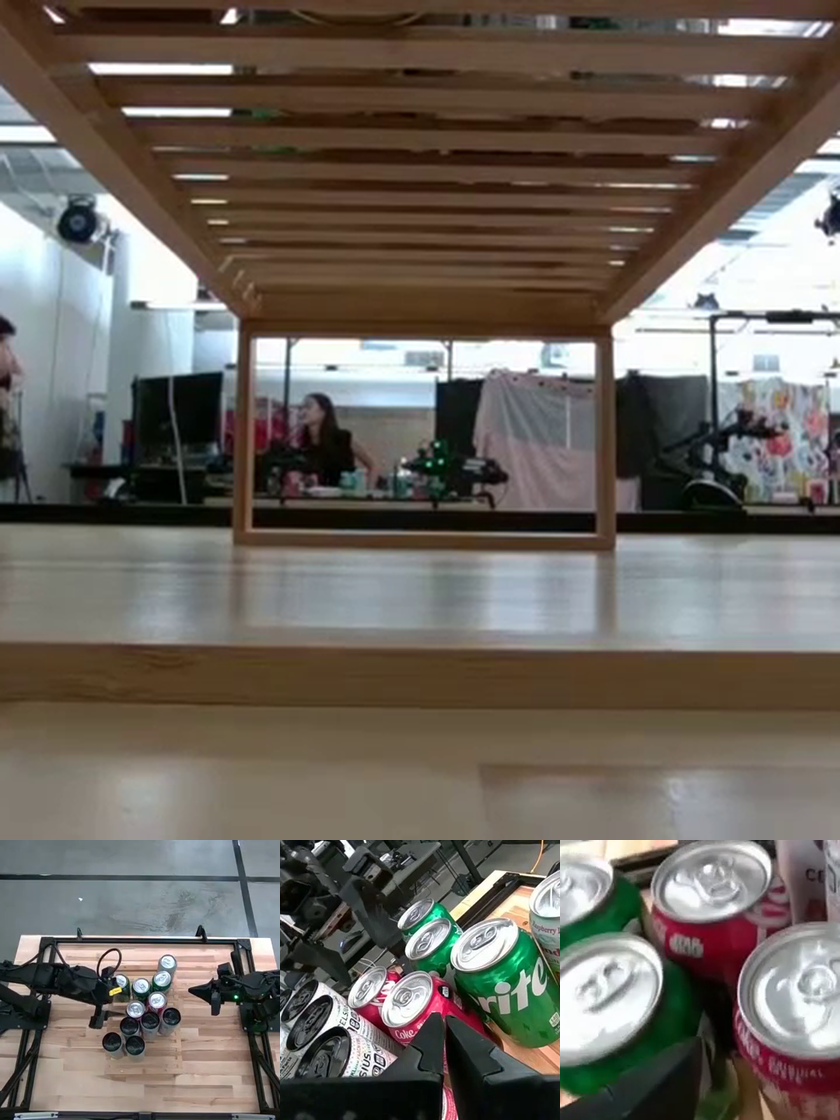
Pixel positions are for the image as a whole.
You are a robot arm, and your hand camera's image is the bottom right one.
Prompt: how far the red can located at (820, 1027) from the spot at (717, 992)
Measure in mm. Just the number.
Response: 70

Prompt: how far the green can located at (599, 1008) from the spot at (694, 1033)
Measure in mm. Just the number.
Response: 36

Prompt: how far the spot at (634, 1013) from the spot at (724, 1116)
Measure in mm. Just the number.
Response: 94

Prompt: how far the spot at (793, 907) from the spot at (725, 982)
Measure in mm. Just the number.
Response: 69

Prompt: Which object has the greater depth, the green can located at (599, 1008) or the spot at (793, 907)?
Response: spot at (793, 907)

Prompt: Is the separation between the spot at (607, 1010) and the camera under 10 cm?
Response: no

